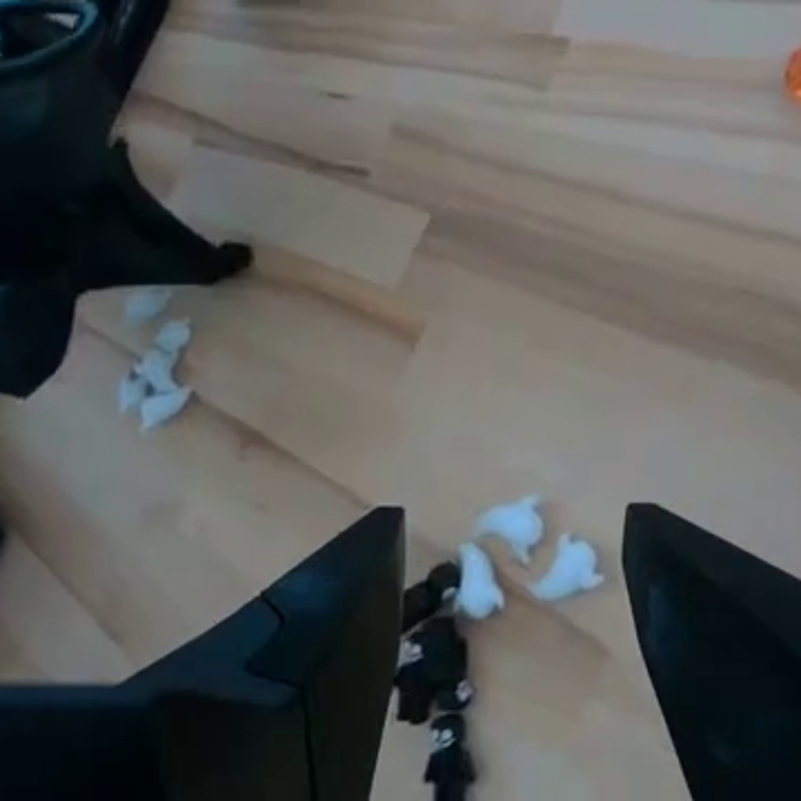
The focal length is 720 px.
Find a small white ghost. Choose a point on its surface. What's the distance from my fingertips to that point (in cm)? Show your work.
Where the fingertips would meet: at (524, 528), depth ≈ 10.9 cm
Small white ghost: at (572, 577), depth ≈ 26.1 cm
Forward = object depth − fingertip depth = 26.1 − 10.9 = 15.2 cm
Right of the fingertips ≈ 3.2 cm
Down from the fingertips ≈ 4.3 cm
Distance = √(forward² + right² + down²) = √(15.2² + 3.2² + 4.3²) = 16.1 cm
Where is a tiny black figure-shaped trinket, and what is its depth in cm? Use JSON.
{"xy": [450, 724], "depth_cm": 27.2}
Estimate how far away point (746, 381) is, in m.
0.256
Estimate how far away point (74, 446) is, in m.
0.445
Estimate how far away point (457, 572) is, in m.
0.290
